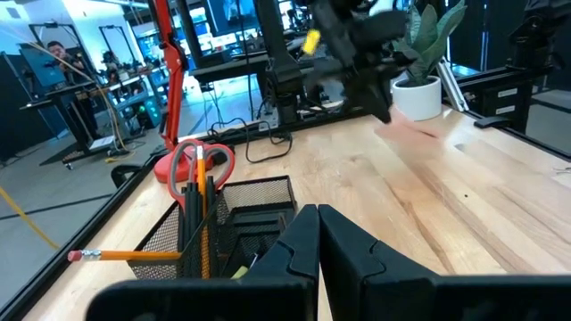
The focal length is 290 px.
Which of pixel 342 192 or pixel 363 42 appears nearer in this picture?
pixel 363 42

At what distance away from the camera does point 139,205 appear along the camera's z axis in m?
0.547

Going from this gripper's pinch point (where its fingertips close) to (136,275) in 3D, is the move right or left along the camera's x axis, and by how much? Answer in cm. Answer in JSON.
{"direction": "left", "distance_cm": 13.8}

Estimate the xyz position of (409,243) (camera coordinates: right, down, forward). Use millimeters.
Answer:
(135, 88, 317)

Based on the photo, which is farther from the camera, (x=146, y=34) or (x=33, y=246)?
(x=146, y=34)

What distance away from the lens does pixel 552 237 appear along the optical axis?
28.3 centimetres

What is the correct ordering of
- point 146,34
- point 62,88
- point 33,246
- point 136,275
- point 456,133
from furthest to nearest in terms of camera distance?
point 146,34 → point 62,88 → point 33,246 → point 456,133 → point 136,275

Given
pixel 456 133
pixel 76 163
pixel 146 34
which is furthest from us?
pixel 146 34

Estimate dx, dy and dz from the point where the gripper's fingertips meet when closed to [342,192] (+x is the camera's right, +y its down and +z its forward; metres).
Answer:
(0.072, 0.024, 0.327)

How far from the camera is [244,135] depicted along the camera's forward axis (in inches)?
28.83

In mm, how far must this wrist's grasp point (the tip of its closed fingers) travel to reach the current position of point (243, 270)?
237

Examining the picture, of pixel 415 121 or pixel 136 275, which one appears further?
pixel 415 121

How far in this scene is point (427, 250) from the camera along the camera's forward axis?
0.304 metres

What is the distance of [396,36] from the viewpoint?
37.0cm

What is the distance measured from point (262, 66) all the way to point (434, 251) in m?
1.034

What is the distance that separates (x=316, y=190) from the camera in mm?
458

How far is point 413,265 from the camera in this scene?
6.2 centimetres

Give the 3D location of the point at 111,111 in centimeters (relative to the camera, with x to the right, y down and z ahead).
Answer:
(-222.7, -65.9, 363.3)

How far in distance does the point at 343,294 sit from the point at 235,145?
672 mm

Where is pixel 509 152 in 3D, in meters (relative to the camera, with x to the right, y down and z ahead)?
(0.333, -0.018, 0.429)

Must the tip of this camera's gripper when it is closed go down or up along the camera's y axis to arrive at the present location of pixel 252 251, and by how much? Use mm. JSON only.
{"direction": "down", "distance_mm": 84}

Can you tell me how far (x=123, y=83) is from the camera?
3895mm

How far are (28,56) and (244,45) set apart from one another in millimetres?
3472

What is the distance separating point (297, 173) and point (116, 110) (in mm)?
3983

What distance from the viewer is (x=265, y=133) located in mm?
719

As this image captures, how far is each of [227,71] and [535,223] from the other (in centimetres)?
116.0

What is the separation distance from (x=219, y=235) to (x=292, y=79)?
469 mm
